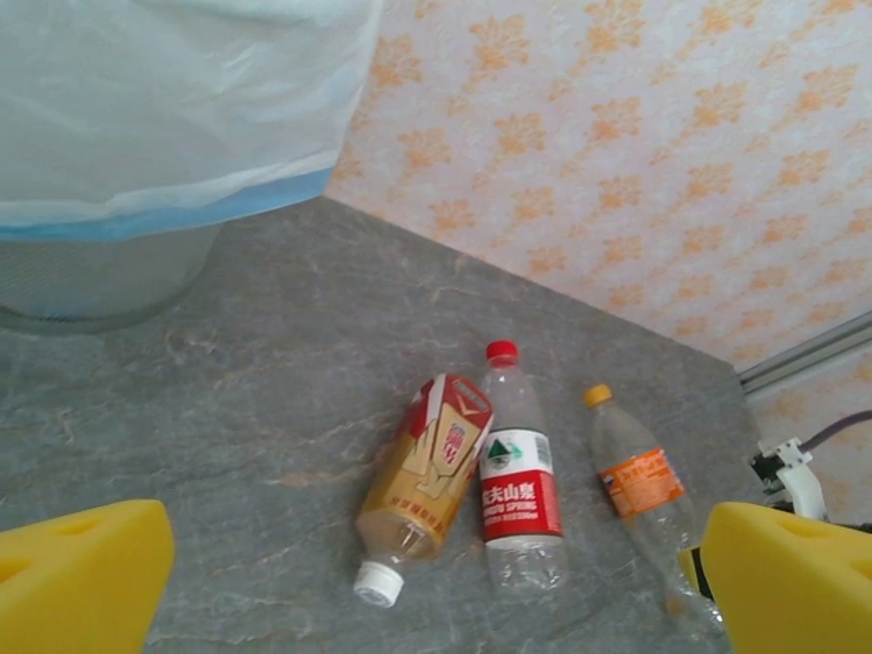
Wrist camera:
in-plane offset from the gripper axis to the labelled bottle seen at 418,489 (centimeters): left 1.2 / down 19.6
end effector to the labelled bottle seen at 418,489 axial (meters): 0.222
